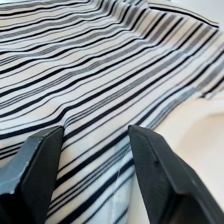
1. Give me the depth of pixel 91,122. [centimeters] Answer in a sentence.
Measured from the camera, pixel 91,122 is 10.3 cm away.
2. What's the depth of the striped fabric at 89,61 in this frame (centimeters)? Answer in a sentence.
Seen from the camera, the striped fabric at 89,61 lies at a depth of 14.3 cm.
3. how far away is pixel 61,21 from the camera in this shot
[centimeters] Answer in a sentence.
The camera sees pixel 61,21 at a depth of 17.8 cm.
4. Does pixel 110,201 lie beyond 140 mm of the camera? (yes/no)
No.
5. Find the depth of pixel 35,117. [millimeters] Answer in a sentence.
The camera is separated from pixel 35,117 by 93 mm.
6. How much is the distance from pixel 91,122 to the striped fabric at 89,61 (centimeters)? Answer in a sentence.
The real-world distance between pixel 91,122 and the striped fabric at 89,61 is approximately 7.1 cm.
